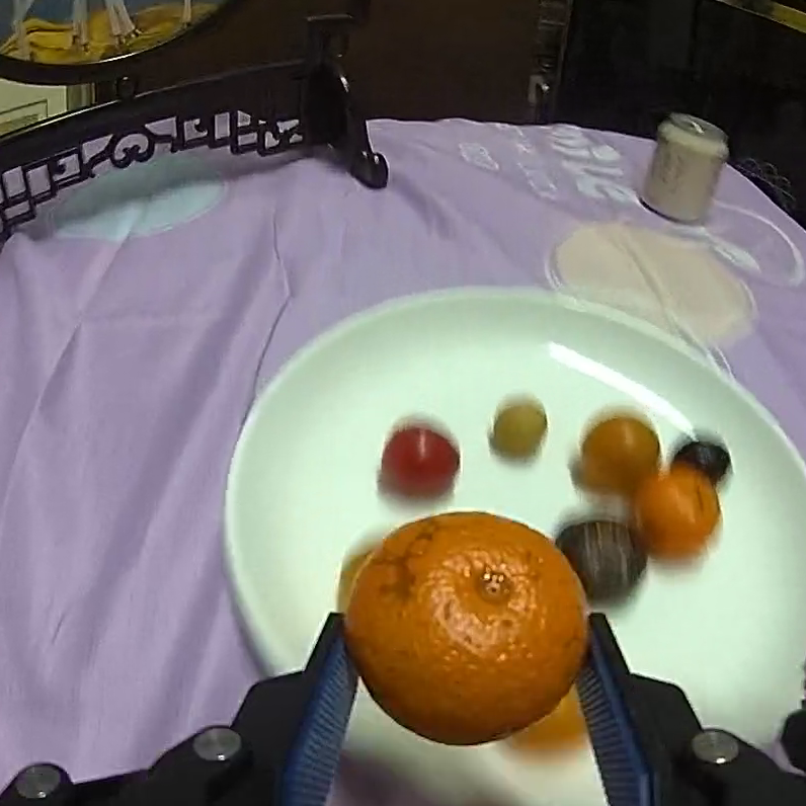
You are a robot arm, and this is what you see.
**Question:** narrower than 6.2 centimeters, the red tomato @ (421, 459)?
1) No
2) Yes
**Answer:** 2) Yes

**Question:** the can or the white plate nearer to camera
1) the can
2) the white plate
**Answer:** 2) the white plate

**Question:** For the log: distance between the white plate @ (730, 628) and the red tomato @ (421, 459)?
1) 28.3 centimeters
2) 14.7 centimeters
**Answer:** 2) 14.7 centimeters

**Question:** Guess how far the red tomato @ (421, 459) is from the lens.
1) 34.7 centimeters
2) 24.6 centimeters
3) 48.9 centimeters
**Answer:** 2) 24.6 centimeters

